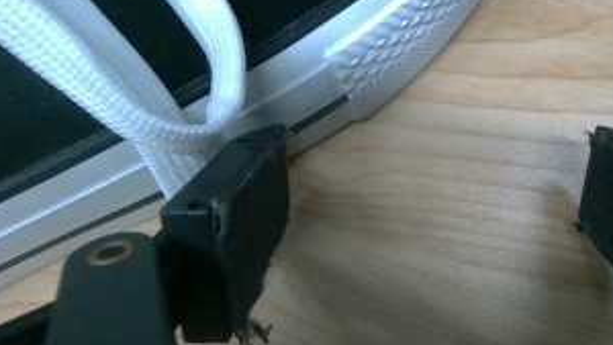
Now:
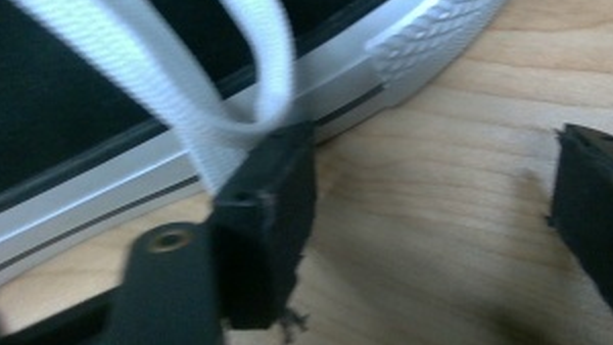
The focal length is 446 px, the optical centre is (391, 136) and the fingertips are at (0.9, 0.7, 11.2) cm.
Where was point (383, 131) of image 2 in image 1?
[350, 145]
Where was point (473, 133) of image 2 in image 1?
[443, 144]
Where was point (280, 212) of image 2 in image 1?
[238, 220]
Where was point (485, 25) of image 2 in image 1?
[450, 37]
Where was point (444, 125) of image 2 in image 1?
[414, 137]
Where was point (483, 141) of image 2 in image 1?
[454, 151]
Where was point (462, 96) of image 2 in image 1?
[431, 108]
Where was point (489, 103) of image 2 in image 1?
[458, 113]
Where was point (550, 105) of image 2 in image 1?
[520, 112]
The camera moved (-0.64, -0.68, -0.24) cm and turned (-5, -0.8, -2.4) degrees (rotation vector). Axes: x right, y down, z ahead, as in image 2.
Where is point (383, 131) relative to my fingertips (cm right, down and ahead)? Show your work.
In image 1: (350, 145)
Lens distortion: small
Without the rotation = (350, 145) rotated by (5, 0.8, 2.4) degrees = (357, 104)
Disparity in y = 104 - 131 = -27 px
Pixels from centre = 104 - 136 = -32 px
Depth = (focal length · move down - pixels from centre · move ahead) / disparity = (446 · (-0.68) - (-32) · (-0.24)) / (-27) = (-303.28 - 7.68) / (-27) = -310.96 / (-27) = 11.5 cm
Right of the camera = (x - centre x) · depth / focal length = (383 - 391) · 11.5 / 446 = -0.2 cm
Down from the camera = (y - centre y) · depth / focal length = (131 - 136) · 11.5 / 446 = -0.1 cm
Offset = (right, down, depth) - fingertips = (-0.2, -0.1, 11.5) - (0.9, 0.7, 11.2) = (-1.1, -0.8, 0.3) cm
Between the fingers? yes
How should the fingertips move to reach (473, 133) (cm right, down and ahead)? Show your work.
In image 1: (443, 144)
Lens distortion: small
Without the rotation = (443, 144) rotated by (5, 0.8, 2.4) degrees = (450, 107)
Disparity in y = 107 - 133 = -26 px
Pixels from centre = 107 - 136 = -29 px
Depth = (focal length · move down - pixels from centre · move ahead) / disparity = (446 · (-0.68) - (-29) · (-0.24)) / (-26) = (-303.28 - 6.96) / (-26) = -310.24 / (-26) = 11.9 cm
Right of the camera = (x - centre x) · depth / focal length = (473 - 391) · 11.9 / 446 = 2.2 cm
Down from the camera = (y - centre y) · depth / focal length = (133 - 136) · 11.9 / 446 = -0.1 cm
Offset = (right, down, depth) - fingertips = (2.2, -0.1, 11.9) - (0.9, 0.7, 11.2) = (1.3, -0.8, 0.7) cm
Between the fingers? maybe
